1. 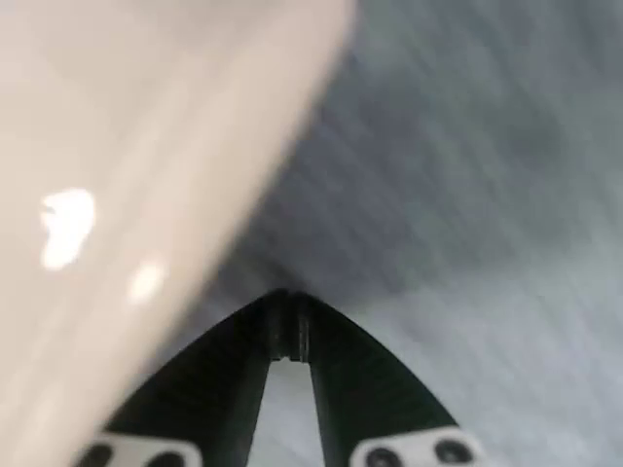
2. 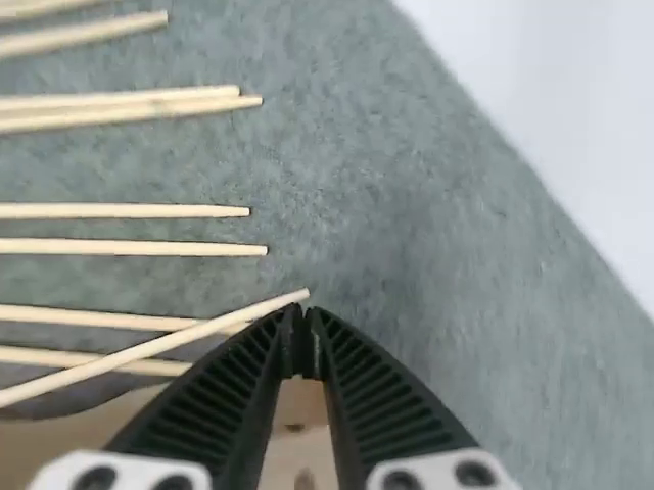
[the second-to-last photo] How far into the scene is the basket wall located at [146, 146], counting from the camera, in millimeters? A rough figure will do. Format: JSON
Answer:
{"answer_mm": 112}
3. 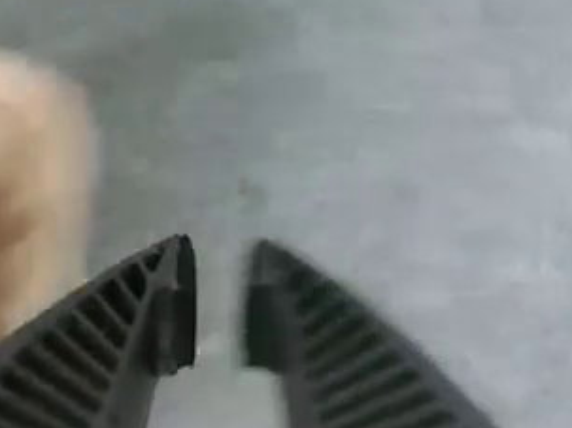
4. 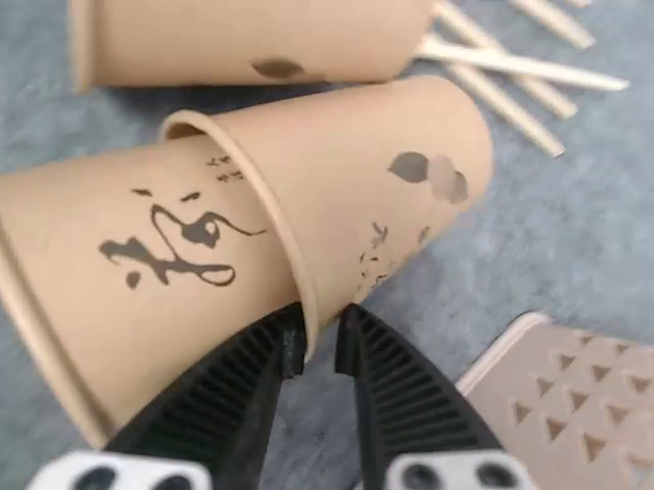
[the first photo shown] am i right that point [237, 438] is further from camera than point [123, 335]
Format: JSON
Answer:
{"answer": false}
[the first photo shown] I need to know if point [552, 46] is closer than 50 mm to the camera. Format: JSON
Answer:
{"answer": false}
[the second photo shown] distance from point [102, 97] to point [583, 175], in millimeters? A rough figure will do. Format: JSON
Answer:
{"answer_mm": 247}
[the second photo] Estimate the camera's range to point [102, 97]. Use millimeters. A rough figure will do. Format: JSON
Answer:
{"answer_mm": 193}
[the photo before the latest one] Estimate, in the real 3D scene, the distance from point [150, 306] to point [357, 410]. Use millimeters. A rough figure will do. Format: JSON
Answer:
{"answer_mm": 36}
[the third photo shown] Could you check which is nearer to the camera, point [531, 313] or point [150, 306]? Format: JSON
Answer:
{"answer": "point [150, 306]"}
